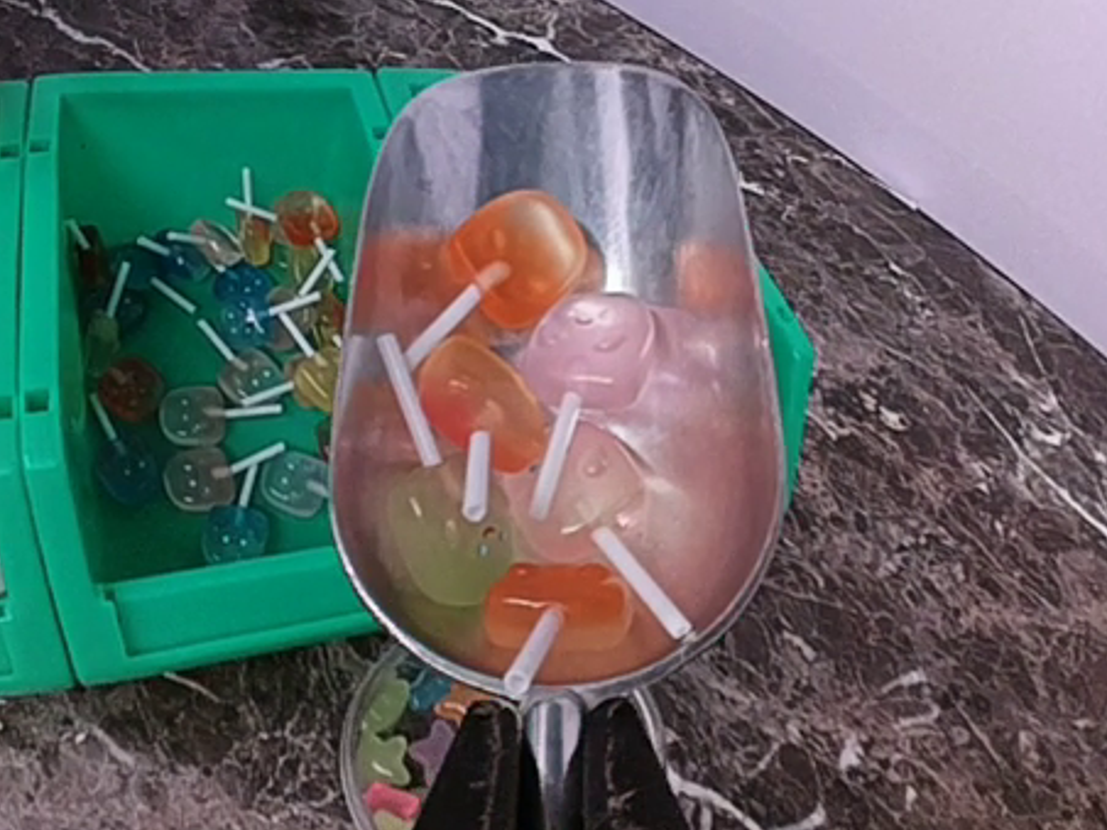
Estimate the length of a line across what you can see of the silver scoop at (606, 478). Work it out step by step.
Physical span ≈ 6.0 cm
Endpoints: (334, 478), (784, 478)
Span in pixels = 784 - 334 = 450 px
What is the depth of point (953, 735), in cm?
27.2
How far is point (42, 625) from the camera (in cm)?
17.2
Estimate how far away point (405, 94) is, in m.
0.285
